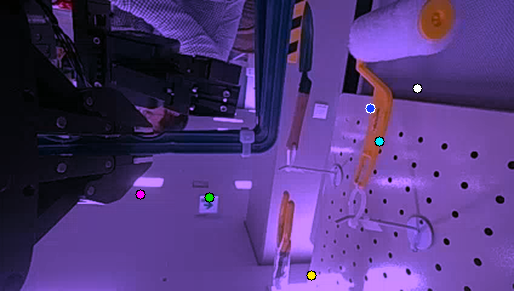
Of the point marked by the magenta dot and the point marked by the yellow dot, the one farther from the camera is the point marked by the magenta dot.
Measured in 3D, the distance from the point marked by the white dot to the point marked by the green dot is 327.6 cm.
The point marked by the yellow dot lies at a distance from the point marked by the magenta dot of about 331.5 cm.
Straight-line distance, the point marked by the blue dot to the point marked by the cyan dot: 15.5 cm.
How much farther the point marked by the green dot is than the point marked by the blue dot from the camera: 304.7 cm.
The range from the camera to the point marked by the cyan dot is 22.9 cm.
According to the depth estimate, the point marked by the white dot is 32.8 cm from the camera.
